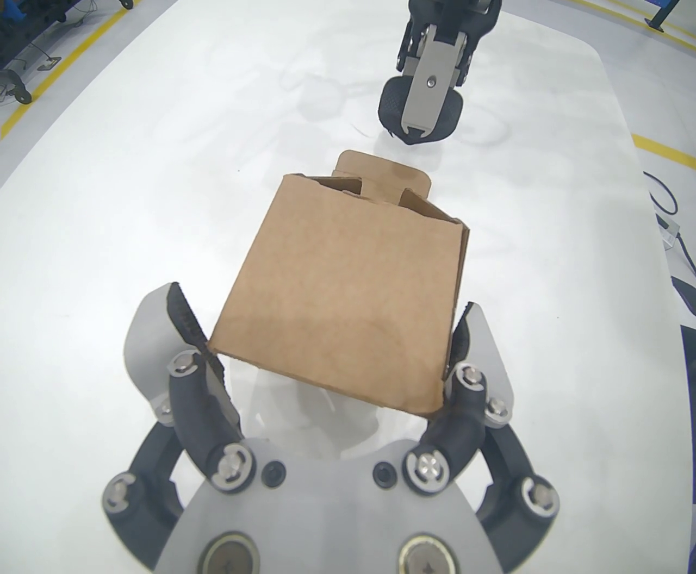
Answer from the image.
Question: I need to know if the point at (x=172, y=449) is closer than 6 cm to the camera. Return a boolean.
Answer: false

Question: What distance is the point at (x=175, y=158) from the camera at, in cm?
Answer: 21.6 cm

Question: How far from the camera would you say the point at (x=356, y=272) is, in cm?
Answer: 9.7 cm

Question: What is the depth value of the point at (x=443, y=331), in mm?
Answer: 93 mm

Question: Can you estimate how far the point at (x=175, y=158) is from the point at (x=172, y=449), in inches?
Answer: 9.0 in

